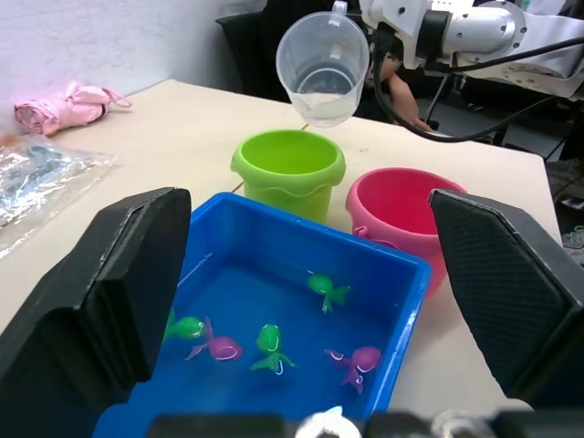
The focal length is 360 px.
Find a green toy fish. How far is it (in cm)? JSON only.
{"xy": [268, 342], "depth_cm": 26.7}
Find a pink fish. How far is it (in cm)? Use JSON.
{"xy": [363, 360], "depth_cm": 26.0}
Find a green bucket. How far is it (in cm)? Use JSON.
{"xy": [285, 175], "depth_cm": 32.2}
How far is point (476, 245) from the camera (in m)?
0.077
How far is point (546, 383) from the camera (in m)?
0.061
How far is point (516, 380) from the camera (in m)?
0.065
